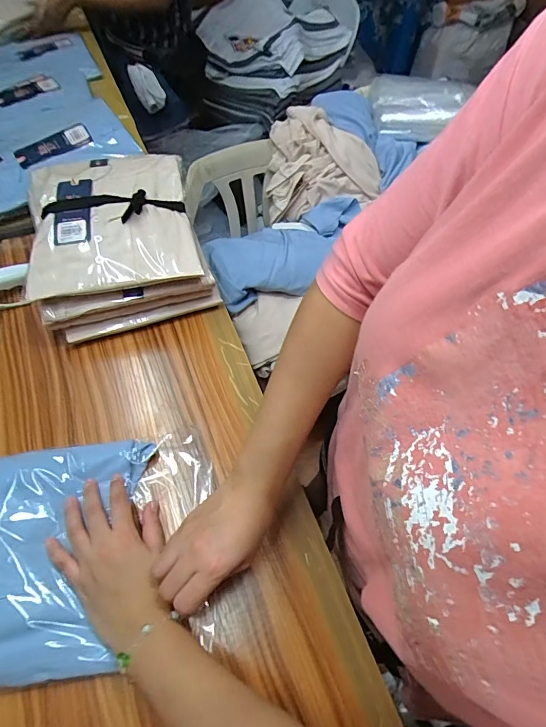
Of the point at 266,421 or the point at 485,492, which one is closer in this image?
the point at 485,492

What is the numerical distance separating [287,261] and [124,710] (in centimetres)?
73.6

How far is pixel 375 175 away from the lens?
104.1 centimetres

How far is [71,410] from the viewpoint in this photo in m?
0.494

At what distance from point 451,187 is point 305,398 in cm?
20.1

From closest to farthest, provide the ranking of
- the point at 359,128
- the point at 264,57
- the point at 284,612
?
1. the point at 284,612
2. the point at 359,128
3. the point at 264,57

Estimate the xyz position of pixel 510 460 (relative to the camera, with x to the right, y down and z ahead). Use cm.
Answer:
(10.2, 4.2, 17.6)

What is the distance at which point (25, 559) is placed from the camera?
373mm

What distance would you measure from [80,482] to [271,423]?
219 mm

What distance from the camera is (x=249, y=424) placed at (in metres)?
0.491

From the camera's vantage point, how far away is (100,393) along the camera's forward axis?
20.09 inches

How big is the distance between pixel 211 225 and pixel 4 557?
140.5 centimetres

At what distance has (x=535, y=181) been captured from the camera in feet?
0.580

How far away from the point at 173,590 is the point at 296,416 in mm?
177

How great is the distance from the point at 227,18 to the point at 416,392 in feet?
6.182

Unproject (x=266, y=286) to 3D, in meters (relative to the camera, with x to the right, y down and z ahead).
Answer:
(-0.013, -0.158, 0.842)

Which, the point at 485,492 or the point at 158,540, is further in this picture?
the point at 158,540

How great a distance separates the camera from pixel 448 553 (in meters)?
0.178

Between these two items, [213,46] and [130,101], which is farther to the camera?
[213,46]

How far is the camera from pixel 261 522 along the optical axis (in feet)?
1.170

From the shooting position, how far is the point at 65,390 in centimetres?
50.8

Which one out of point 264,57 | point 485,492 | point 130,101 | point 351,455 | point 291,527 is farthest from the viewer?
point 264,57

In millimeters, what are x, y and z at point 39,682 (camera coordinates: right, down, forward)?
(-195, 267, 341)
